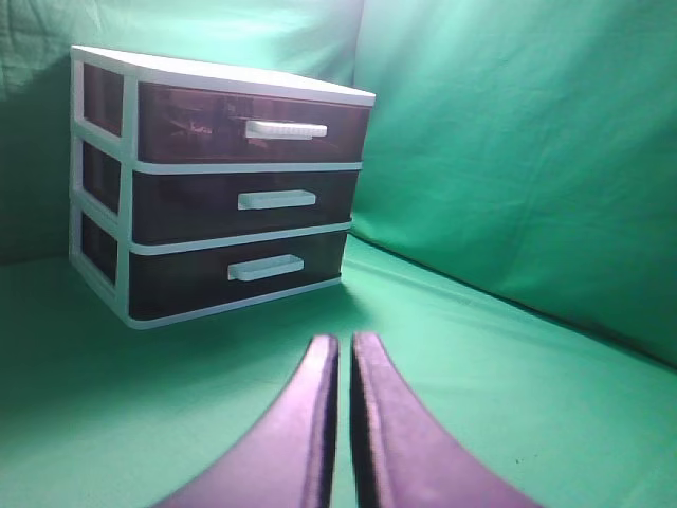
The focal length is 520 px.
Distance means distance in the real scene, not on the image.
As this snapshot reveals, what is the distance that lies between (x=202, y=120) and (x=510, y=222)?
1.651ft

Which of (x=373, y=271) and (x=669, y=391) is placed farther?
(x=373, y=271)

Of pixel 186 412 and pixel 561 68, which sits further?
pixel 561 68

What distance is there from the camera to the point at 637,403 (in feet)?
2.073

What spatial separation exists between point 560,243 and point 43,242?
745 millimetres

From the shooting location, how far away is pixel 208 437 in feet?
1.506

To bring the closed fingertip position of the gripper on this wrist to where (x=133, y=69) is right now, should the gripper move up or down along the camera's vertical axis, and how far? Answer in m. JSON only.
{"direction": "up", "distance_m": 0.199}

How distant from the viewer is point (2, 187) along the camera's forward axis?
0.684m

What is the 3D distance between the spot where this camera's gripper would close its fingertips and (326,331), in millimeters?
556

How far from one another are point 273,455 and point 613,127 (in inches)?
29.43

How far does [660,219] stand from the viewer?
68.3 centimetres

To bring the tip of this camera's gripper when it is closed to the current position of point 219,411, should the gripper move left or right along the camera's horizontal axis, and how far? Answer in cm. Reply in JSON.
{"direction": "left", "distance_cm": 11.4}

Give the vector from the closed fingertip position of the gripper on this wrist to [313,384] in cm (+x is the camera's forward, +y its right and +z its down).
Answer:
(-2.9, -0.7, -0.6)

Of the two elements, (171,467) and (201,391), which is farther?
(201,391)

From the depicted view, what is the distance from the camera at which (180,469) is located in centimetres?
42.1

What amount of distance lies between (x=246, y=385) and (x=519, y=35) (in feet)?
1.989

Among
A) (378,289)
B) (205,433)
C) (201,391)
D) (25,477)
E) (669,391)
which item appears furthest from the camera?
(378,289)

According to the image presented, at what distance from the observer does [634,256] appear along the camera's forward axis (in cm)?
71.7

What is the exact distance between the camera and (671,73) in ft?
2.101

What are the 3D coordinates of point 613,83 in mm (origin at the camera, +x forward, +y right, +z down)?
(685, 358, -200)

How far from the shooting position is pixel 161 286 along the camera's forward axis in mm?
602

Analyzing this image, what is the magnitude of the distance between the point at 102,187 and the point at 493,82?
574 mm

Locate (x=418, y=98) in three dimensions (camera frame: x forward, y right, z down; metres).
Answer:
(0.896, 0.137, -0.237)

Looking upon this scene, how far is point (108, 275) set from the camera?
0.646 metres

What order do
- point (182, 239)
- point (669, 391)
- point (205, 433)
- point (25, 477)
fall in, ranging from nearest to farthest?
point (25, 477) → point (205, 433) → point (182, 239) → point (669, 391)

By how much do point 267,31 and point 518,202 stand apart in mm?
490

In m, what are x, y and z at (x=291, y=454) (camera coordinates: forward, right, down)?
(0.072, -0.006, 0.030)
